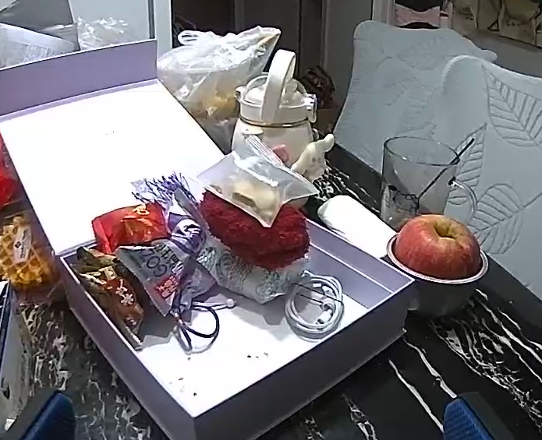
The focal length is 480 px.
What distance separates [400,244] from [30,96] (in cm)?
43.6

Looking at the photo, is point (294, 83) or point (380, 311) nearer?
point (380, 311)

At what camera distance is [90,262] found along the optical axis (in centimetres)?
38.4

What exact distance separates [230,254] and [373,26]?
87.8cm

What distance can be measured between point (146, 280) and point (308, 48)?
2974mm

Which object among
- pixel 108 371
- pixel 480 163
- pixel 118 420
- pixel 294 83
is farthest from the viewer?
pixel 480 163

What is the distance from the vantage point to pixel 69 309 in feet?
1.370

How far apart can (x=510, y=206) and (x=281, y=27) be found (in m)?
3.071

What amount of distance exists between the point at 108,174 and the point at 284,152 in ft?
0.629

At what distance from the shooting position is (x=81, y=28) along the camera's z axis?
0.794 metres

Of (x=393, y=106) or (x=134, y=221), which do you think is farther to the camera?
(x=393, y=106)

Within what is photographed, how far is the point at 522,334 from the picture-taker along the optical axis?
404 millimetres

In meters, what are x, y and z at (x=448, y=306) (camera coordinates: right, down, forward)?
(0.160, 0.076, 0.405)

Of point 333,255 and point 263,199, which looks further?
point 333,255

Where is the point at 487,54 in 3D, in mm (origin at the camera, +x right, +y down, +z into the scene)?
(413, -322, 815)

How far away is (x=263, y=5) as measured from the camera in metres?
3.480

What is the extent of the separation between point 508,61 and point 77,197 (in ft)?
7.724

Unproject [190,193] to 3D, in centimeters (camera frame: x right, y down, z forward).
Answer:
(-8.1, -2.7, 47.9)

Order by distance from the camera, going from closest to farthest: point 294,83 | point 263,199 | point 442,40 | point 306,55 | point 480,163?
point 263,199 < point 294,83 < point 480,163 < point 442,40 < point 306,55

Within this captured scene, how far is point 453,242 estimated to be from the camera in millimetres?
390

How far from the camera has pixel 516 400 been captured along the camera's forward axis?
33.2cm

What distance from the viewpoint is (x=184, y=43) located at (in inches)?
25.69

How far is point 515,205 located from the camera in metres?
0.593
